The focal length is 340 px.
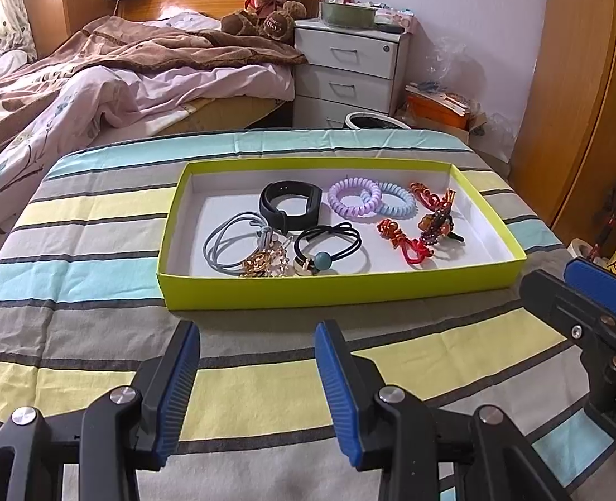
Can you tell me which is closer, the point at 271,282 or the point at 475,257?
the point at 271,282

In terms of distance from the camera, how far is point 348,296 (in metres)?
0.228

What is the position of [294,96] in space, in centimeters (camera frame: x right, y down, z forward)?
(-3.9, -61.2, 127.6)

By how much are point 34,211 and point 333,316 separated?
320 millimetres

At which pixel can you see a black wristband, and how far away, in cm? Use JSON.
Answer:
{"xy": [288, 201], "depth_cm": 31.9}

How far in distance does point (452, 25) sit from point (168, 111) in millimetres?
1304

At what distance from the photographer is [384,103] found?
117.3 cm

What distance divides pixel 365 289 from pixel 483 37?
1583 millimetres

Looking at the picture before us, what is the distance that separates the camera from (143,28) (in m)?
1.375

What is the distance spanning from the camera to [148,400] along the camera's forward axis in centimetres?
7.1

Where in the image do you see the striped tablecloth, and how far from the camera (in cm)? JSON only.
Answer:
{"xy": [264, 381], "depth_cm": 18.9}

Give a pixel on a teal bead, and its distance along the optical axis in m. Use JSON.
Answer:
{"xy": [322, 261], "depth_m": 0.245}

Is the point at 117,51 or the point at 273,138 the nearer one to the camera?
the point at 273,138

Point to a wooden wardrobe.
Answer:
(610, 73)

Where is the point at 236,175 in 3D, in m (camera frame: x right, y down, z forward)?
(-0.068, -0.072, 0.318)

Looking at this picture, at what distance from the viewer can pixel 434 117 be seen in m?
1.316

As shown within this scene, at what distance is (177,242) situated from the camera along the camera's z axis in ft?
0.818

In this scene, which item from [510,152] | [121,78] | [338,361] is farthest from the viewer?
[510,152]

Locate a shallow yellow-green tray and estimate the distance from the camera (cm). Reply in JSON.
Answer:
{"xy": [336, 290], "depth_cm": 22.1}

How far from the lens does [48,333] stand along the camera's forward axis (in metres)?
0.182

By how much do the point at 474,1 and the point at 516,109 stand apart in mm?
538

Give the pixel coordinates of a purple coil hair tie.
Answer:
(354, 194)

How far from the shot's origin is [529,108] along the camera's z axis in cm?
122.2
